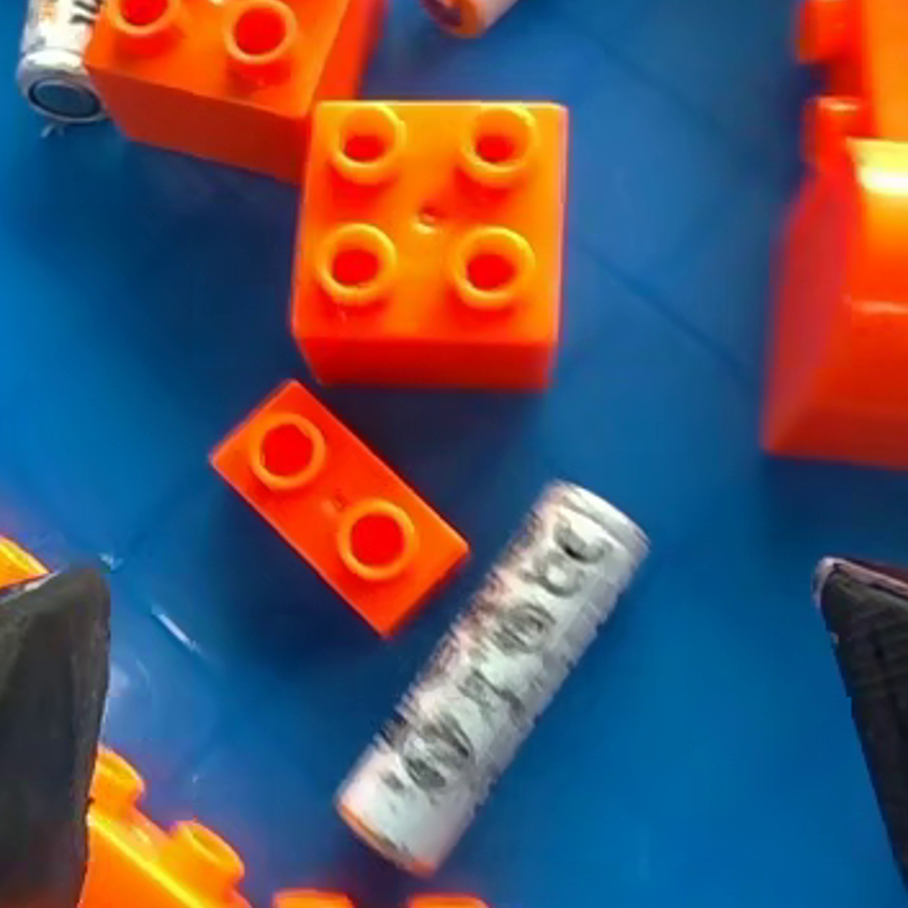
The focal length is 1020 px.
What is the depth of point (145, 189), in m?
0.137
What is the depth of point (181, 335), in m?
0.132
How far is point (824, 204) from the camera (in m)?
0.106
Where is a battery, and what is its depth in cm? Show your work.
Location: (412, 798)
Edges: (376, 847), (606, 503)
Apparent size = sqrt((606 - 376)**2 + (847 - 503)**2) = 414 px
Real size ~ 4.6 cm
Distance = focal length * real size / apparent size = 1020 * 4.6 / 414 = 11.3 cm
